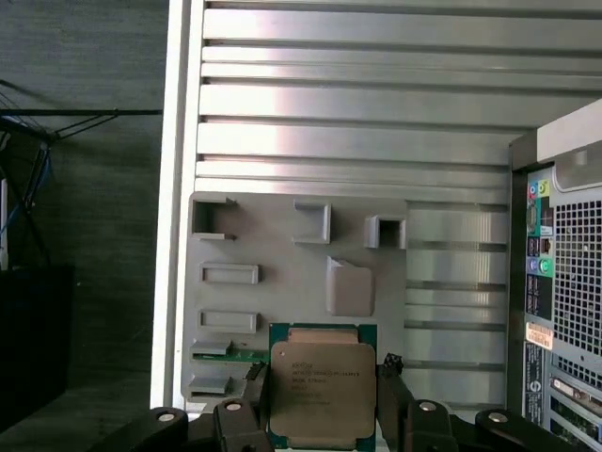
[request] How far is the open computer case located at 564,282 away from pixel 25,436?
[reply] That's roughly 154.9 cm.
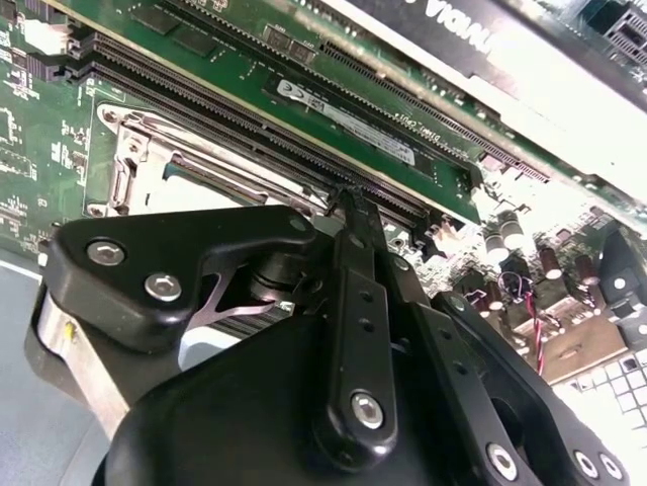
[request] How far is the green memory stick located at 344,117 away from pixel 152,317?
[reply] That's roughly 8.1 cm.
